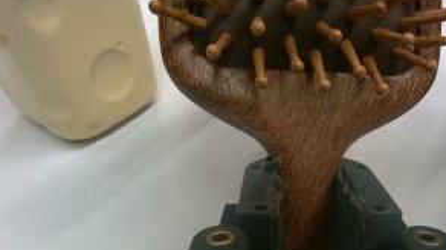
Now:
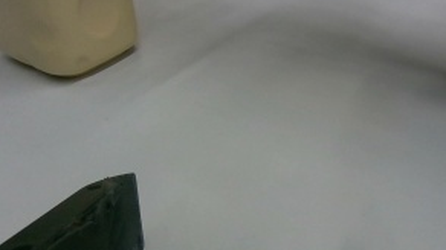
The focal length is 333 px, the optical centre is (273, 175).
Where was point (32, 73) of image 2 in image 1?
[49, 134]
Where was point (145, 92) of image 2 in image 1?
[159, 158]
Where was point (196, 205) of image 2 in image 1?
out of view
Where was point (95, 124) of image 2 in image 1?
[103, 200]
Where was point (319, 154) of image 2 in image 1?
hidden
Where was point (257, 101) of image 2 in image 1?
hidden
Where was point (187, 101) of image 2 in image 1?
[201, 171]
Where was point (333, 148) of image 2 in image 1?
hidden
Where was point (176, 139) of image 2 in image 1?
[185, 222]
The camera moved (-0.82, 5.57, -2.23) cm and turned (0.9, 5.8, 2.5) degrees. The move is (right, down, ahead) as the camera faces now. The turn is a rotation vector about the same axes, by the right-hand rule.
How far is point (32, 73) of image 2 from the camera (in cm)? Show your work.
In image 1: (49, 134)
Lens distortion: small
Corrected for the turn = (49, 134) rotated by (-0.9, -5.8, -2.5) degrees = (-5, 148)
Parallax in y = 148 - 73 = 75 px
Pixels from centre = 148 - 175 = -27 px
Depth = (focal length * move down - pixels from centre * move ahead) / parallax = (333 * 5.57 - (-27) * (-2.23)) / 75 = (1854.81 - 60.21) / 75 = 1794.6 / 75 = 23.9 cm
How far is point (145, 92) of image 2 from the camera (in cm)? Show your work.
In image 1: (159, 158)
Lens distortion: small
Corrected for the turn = (159, 158) rotated by (-0.9, -5.8, -2.5) degrees = (119, 169)
Parallax in y = 169 - 92 = 77 px
Pixels from centre = 169 - 175 = -6 px
Depth = (focal length * move down - pixels from centre * move ahead) / parallax = (333 * 5.57 - (-6) * (-2.23)) / 77 = (1854.81 - 13.38) / 77 = 1841.43 / 77 = 23.9 cm
